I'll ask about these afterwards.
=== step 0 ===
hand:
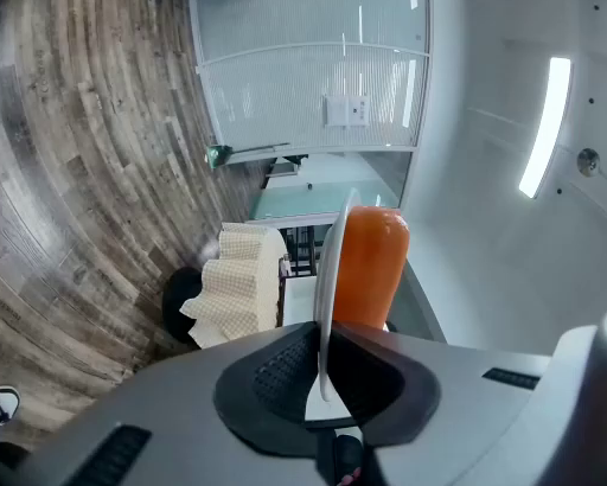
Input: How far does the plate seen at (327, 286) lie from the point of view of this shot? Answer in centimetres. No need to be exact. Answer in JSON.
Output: {"estimate_cm": 9}
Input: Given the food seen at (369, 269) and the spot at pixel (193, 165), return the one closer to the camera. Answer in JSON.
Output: {"estimate": "food seen at (369, 269)"}
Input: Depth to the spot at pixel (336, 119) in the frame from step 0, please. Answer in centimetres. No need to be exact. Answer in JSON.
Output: {"estimate_cm": 147}
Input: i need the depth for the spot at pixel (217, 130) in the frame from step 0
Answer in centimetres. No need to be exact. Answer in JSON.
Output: {"estimate_cm": 153}
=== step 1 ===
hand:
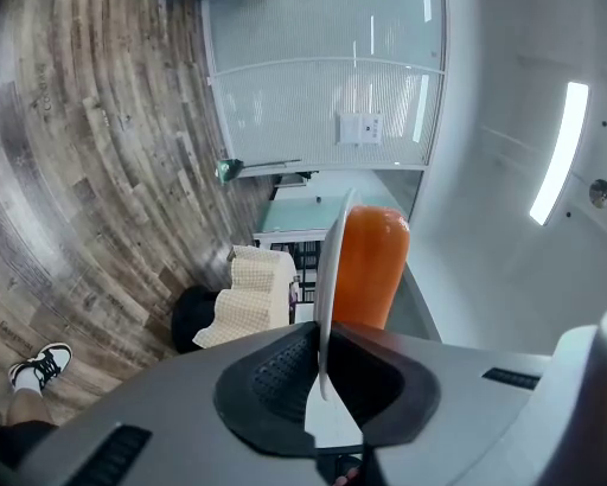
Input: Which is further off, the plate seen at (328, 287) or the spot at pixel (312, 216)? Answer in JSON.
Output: {"estimate": "spot at pixel (312, 216)"}
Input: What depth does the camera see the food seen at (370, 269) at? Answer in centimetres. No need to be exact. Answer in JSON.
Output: {"estimate_cm": 10}
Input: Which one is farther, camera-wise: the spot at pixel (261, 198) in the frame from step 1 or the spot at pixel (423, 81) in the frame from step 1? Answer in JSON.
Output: {"estimate": "spot at pixel (261, 198) in the frame from step 1"}
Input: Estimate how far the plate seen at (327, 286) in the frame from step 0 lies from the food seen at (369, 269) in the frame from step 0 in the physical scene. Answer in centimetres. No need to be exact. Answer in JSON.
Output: {"estimate_cm": 3}
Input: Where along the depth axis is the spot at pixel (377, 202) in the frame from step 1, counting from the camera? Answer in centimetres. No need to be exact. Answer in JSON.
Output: {"estimate_cm": 261}
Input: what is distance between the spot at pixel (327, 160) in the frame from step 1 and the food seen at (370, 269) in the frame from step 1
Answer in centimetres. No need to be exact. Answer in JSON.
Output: {"estimate_cm": 180}
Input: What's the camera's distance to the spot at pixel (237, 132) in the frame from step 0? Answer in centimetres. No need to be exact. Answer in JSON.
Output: {"estimate_cm": 156}
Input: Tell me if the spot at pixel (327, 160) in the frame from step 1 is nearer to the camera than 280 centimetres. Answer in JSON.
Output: {"estimate": true}
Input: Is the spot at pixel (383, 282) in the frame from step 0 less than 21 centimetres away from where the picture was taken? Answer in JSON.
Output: {"estimate": true}
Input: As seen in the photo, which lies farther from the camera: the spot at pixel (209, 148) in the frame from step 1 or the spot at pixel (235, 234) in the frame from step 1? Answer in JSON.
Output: {"estimate": "spot at pixel (235, 234) in the frame from step 1"}
